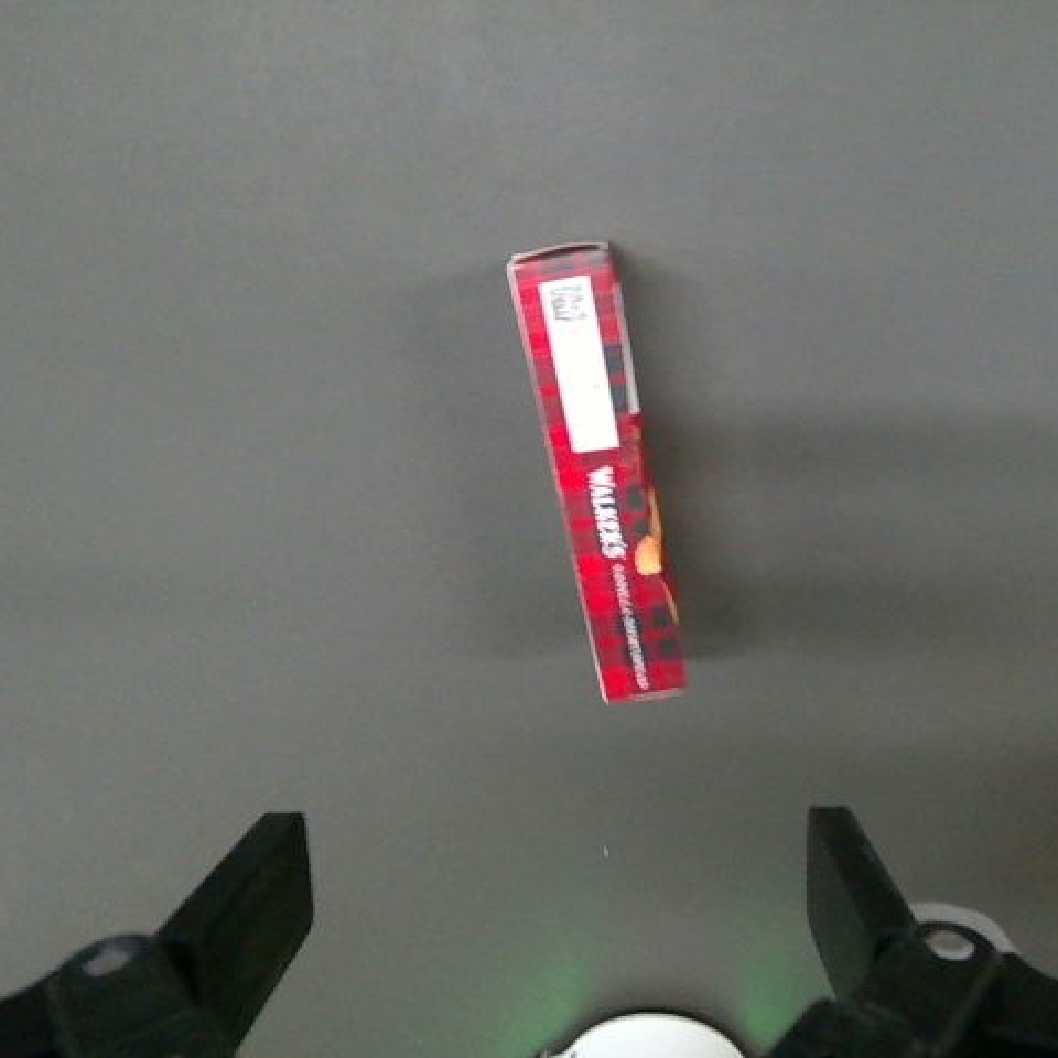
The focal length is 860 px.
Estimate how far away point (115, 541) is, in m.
0.510
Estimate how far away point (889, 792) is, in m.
0.551
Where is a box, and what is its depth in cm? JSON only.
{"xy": [560, 285], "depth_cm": 34.9}
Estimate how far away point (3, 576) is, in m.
0.522
